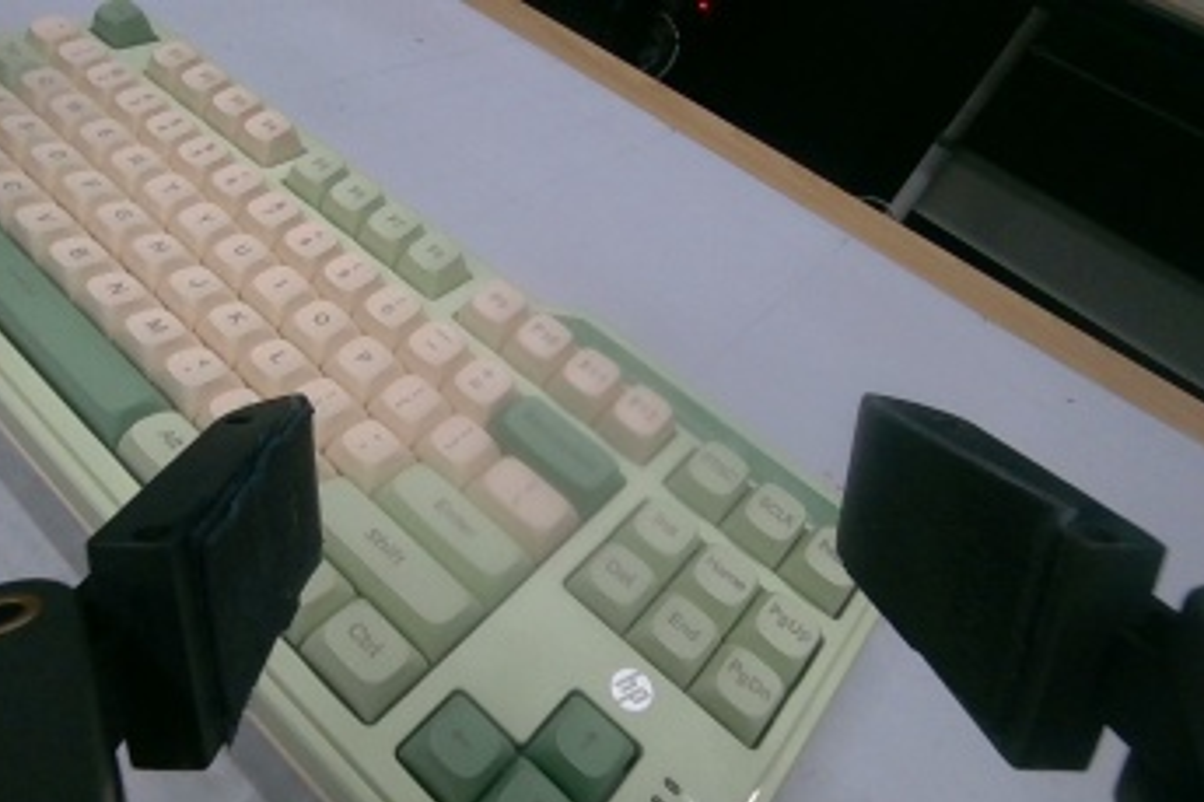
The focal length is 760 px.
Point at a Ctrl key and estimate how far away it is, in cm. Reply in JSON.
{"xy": [358, 653], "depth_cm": 16.1}
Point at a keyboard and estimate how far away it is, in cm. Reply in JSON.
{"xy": [565, 653], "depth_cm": 17.8}
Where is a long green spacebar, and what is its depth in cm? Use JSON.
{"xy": [71, 351], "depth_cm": 19.6}
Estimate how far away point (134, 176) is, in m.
0.25
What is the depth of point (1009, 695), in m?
0.07
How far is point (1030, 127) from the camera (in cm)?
136.6
